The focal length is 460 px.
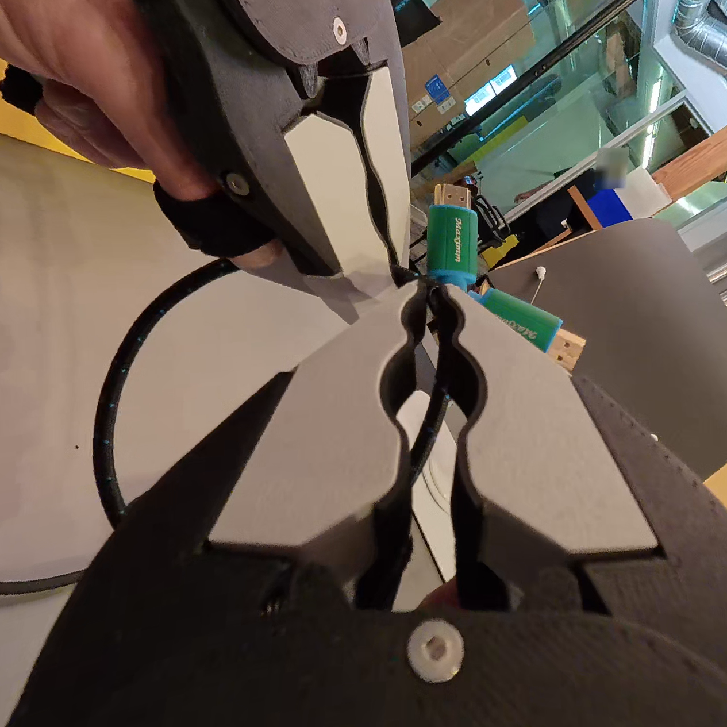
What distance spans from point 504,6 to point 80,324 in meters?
4.06

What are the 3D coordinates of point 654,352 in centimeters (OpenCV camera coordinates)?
(32.3, -1.3, 47.0)

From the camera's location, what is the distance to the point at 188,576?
0.218 feet

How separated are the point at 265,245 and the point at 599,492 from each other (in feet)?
0.37

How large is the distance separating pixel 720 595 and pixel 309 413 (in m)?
0.07

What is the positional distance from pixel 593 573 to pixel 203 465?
61 mm

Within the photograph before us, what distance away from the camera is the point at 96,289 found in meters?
0.32

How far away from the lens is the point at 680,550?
0.06m

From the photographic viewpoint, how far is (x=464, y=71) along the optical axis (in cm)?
338.9

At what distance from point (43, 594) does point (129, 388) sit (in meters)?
0.11

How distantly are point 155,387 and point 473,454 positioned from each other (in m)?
0.28

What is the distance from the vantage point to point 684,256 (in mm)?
584

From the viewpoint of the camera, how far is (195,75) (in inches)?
3.72

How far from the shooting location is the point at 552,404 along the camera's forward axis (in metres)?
0.08

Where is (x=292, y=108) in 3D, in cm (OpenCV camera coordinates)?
(-1.7, -6.2, 11.1)

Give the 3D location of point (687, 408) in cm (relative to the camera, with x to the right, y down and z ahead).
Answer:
(34.7, 4.8, 45.2)

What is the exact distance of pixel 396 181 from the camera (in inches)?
6.21

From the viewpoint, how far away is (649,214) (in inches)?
58.63
